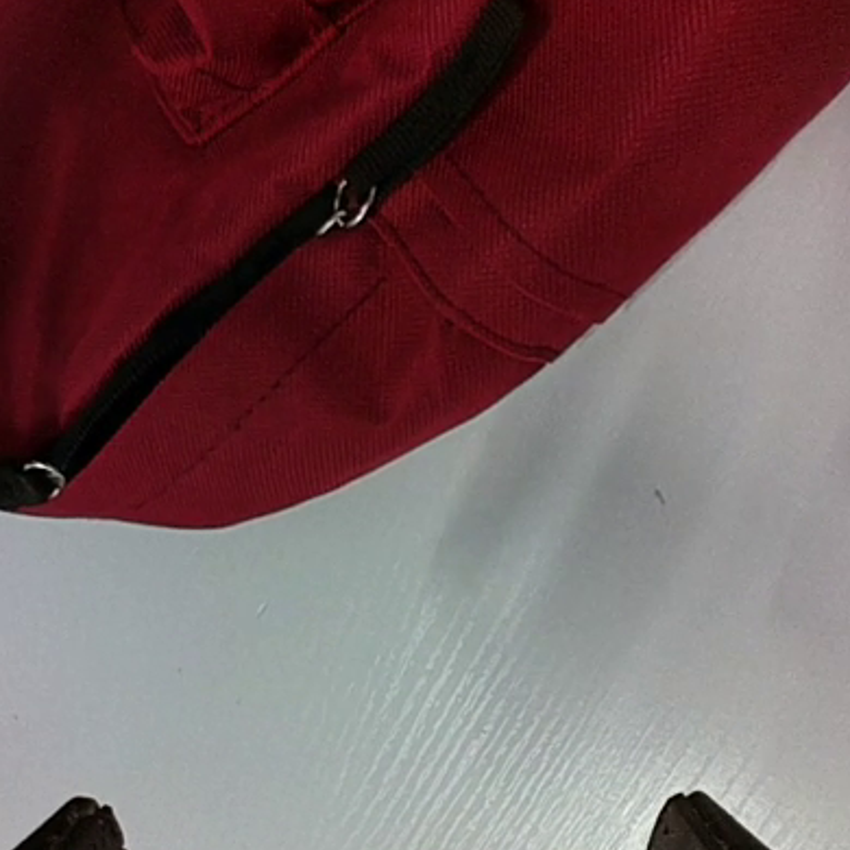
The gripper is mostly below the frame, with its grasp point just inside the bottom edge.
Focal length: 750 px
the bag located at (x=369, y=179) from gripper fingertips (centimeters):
10.5
